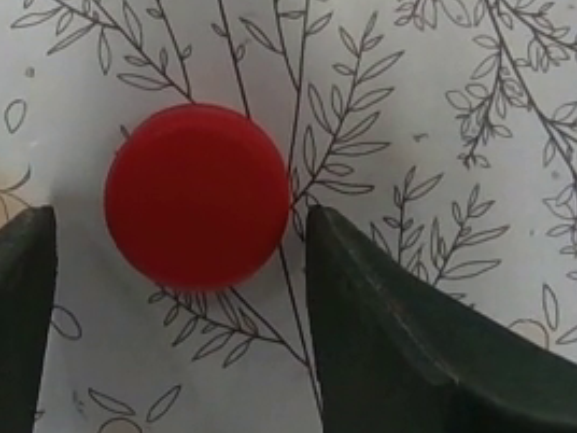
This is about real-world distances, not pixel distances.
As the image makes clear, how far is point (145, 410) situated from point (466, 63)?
0.087 m

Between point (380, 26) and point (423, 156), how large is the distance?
0.95 inches

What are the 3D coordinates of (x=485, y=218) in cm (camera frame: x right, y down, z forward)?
(3.5, 0.0, 15.7)

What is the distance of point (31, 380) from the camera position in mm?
124

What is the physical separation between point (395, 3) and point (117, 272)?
0.070 metres

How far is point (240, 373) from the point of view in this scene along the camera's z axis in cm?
16.2

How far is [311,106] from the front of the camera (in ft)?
0.494

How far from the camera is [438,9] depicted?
14.8 centimetres

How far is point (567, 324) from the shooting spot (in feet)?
0.535

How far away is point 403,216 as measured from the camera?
157mm

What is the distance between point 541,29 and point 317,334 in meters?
0.066

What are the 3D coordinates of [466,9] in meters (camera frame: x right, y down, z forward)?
(0.031, -0.036, 0.148)

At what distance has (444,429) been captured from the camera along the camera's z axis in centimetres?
7.1

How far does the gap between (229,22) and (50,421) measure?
83 millimetres

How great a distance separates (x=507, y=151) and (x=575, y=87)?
0.053 ft

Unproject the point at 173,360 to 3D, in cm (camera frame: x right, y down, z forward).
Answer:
(-2.2, 2.7, 16.1)

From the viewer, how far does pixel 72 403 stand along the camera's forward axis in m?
0.162

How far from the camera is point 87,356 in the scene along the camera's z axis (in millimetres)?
160
